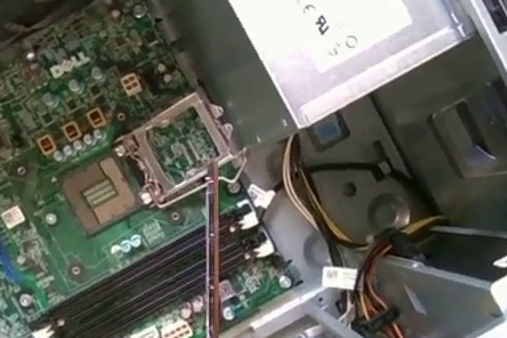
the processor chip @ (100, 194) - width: 40 mm
